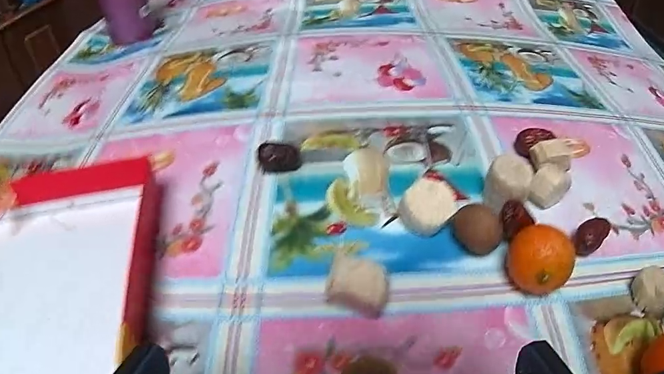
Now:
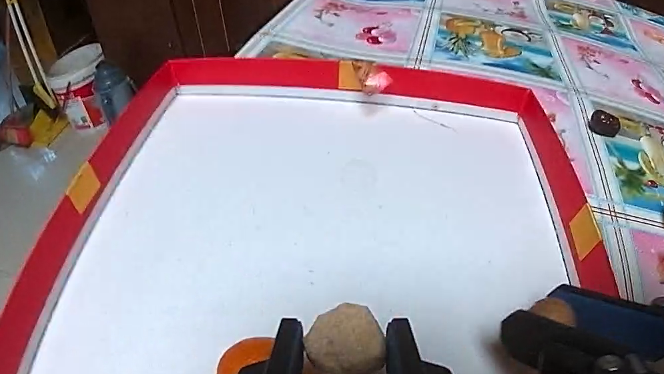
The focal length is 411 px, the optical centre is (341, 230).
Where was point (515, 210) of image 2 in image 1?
[96, 329]
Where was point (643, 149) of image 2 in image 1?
[345, 173]
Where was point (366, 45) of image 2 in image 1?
[64, 131]
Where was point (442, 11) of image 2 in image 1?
[165, 54]
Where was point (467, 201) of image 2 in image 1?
[54, 326]
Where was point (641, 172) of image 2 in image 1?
[323, 214]
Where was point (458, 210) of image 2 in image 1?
[43, 340]
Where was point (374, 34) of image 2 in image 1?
[80, 111]
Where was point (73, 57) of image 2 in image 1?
out of view
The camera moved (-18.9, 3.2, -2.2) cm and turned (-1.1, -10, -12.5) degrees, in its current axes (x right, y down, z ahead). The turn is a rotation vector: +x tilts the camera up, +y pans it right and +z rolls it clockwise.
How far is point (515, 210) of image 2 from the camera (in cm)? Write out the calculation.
In image 1: (96, 329)
Lens distortion: too large to triangulate
Depth by eye ≈ 21.0 cm
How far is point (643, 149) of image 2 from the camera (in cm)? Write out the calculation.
In image 1: (345, 173)
Lens distortion: too large to triangulate
Depth by eye ≈ 25.6 cm
